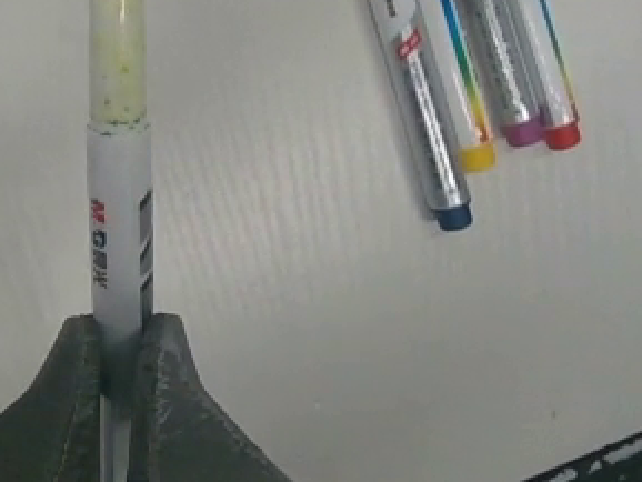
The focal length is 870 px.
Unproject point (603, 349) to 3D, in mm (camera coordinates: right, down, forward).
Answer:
(83, 32, 279)

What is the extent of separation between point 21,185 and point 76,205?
0.014 m

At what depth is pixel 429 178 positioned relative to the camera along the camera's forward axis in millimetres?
232

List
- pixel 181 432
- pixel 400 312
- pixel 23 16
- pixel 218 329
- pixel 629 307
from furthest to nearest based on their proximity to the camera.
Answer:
1. pixel 629 307
2. pixel 400 312
3. pixel 218 329
4. pixel 23 16
5. pixel 181 432

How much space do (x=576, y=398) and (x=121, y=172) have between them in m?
0.196

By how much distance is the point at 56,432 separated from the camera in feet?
0.300

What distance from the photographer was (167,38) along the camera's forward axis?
19.5 cm

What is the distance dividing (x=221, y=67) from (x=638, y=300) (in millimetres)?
152

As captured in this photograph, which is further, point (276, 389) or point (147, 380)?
point (276, 389)

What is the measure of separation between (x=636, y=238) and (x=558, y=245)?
2.8 centimetres

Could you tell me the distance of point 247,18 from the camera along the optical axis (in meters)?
0.202

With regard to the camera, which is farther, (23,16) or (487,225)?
(487,225)

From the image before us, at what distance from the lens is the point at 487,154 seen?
0.767 feet

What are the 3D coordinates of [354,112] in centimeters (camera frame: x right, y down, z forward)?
(0.8, -3.3, 22.1)

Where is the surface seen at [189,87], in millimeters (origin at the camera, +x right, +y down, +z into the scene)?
(-31, -36, 201)

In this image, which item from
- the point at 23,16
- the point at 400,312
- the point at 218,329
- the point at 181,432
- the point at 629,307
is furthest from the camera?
the point at 629,307

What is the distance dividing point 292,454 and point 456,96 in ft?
0.345

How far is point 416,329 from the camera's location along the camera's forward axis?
248 millimetres

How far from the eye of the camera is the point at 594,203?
262mm

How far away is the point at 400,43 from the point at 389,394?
9.7 cm

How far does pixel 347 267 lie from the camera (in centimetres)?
23.3

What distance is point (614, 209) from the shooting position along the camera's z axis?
266 millimetres

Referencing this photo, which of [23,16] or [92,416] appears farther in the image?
[23,16]
